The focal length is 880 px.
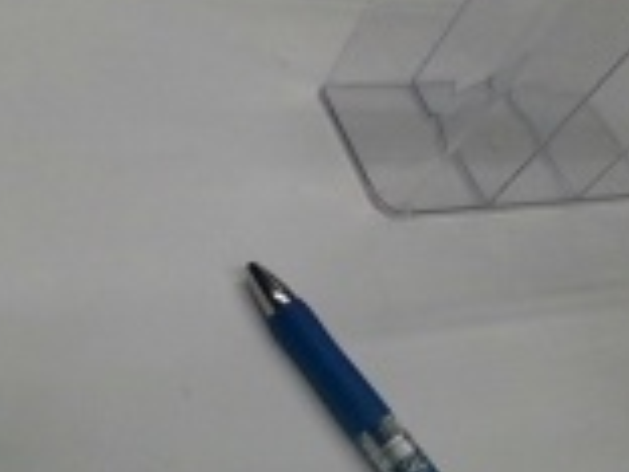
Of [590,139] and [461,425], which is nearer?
[461,425]

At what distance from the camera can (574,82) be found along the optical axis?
26.0 cm

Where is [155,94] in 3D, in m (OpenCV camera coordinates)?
(-0.053, -0.046, 0.281)

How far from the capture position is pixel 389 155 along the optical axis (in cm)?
30.2

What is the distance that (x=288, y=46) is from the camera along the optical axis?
0.323 metres

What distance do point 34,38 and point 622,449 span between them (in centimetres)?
21.8

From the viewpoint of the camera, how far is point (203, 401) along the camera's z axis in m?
0.224

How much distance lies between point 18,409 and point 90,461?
2.1 cm

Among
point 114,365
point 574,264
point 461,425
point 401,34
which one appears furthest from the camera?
point 574,264

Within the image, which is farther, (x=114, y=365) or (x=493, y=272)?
(x=493, y=272)

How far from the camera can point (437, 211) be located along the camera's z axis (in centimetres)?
30.0

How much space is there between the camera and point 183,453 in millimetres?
214

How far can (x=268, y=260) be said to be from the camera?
0.259 m

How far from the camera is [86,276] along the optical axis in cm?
23.1

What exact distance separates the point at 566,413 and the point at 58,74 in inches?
7.25

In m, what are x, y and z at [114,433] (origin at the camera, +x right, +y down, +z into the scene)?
(-0.048, 0.047, 0.208)

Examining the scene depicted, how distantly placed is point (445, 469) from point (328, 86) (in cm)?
13.7

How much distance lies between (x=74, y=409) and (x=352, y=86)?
153 mm

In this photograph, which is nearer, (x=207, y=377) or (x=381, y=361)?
(x=207, y=377)

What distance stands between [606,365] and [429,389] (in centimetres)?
6.7

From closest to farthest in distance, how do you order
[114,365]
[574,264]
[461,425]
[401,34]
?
[114,365], [461,425], [401,34], [574,264]

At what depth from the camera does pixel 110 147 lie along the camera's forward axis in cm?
26.0

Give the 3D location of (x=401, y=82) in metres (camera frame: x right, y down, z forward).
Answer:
(0.027, -0.050, 0.287)
